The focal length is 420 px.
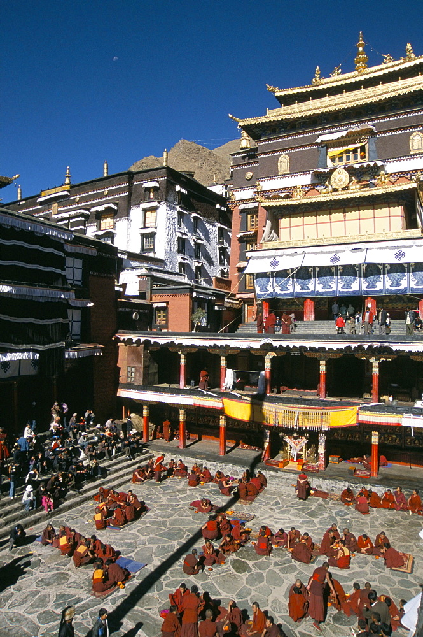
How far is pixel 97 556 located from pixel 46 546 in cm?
220

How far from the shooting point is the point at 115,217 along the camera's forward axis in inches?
1644

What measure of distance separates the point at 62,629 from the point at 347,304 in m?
24.5

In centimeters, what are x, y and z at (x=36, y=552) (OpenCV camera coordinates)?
(-602, 804, 1441)

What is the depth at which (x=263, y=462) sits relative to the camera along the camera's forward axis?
74.2 ft

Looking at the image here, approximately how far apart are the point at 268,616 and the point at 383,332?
1579 centimetres

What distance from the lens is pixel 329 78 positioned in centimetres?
3425

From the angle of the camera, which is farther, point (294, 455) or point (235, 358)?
point (235, 358)

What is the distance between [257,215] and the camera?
37000 millimetres

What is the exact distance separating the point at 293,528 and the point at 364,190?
21767mm

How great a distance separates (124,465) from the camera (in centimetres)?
2219

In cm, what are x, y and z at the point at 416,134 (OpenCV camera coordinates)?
(1460, -1308, 2977)

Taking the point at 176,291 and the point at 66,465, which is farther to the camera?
the point at 176,291

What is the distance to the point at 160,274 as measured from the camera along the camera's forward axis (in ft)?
115

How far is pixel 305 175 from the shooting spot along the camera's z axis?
3325cm

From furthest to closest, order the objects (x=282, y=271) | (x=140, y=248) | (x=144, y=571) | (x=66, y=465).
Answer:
(x=140, y=248) > (x=282, y=271) > (x=66, y=465) > (x=144, y=571)

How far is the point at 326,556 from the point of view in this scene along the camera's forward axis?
1456cm

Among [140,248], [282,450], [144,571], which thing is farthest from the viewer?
[140,248]

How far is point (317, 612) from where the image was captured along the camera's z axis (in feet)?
37.3

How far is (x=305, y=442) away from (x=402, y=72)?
27363mm

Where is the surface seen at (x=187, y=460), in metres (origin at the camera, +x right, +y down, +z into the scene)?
(-1.34, 8.09, 23.94)

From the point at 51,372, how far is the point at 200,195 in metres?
28.5

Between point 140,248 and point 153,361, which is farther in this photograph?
point 140,248
